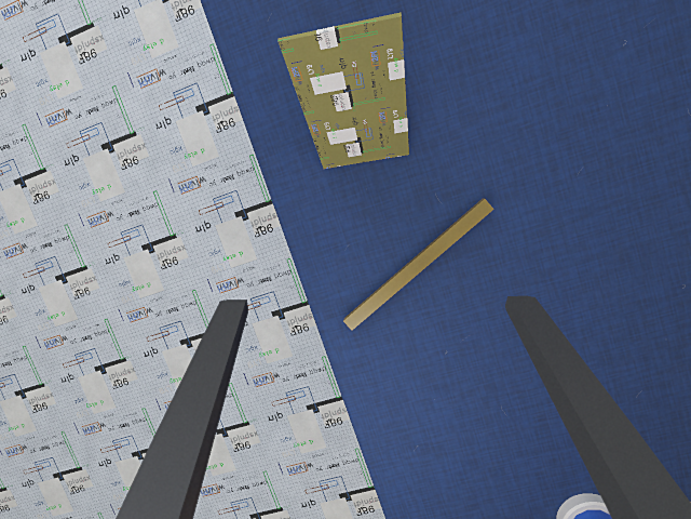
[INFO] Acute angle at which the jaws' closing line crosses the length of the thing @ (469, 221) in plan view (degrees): 42
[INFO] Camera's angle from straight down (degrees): 11
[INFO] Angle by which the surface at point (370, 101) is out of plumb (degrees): 34
